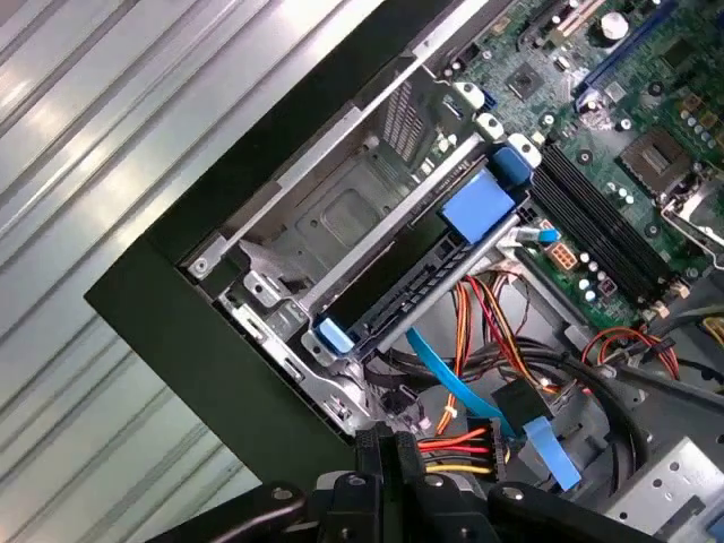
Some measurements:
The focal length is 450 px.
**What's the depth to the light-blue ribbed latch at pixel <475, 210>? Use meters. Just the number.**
0.19

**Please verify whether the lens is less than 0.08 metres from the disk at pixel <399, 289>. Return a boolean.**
False

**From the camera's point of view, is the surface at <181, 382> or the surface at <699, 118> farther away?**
surface at <699, 118>

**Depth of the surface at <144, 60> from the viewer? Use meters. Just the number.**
0.35

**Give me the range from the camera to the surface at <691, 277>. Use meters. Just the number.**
0.34

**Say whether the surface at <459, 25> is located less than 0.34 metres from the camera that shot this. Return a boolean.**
True

